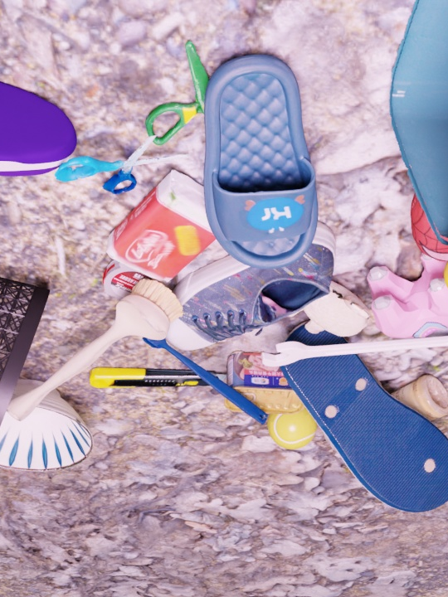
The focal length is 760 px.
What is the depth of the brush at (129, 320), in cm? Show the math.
Edges: (21, 420), (165, 285)
Physical size across the view ≈ 21.6 cm
Apparent size = √((165 - 21)² + (420 - 285)²) = 197 px
Distance = focal length · physical size / apparent size = 760 · 21.6 / 197 = 83.3 cm
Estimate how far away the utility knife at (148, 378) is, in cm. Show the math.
Edges: (89, 378), (201, 378)
Physical size across the view ≈ 14.2 cm
Apparent size = 201 - 89 = 112 px
Distance = focal length · physical size / apparent size = 760 · 14.2 / 112 = 96.4 cm
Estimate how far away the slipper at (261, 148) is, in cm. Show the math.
Edges: (246, 54), (268, 268)
Physical size across the view ≈ 18.6 cm
Apparent size = √((268 - 246)² + (268 - 54)²) = 215 px
Distance = focal length · physical size / apparent size = 760 · 18.6 / 215 = 65.7 cm
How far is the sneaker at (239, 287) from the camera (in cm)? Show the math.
Edges: (171, 325), (333, 267)
Physical size across the view ≈ 18.1 cm
Apparent size = √((333 - 171)² + (325 - 267)²) = 172 px
Distance = focal length · physical size / apparent size = 760 · 18.1 / 172 = 80.0 cm
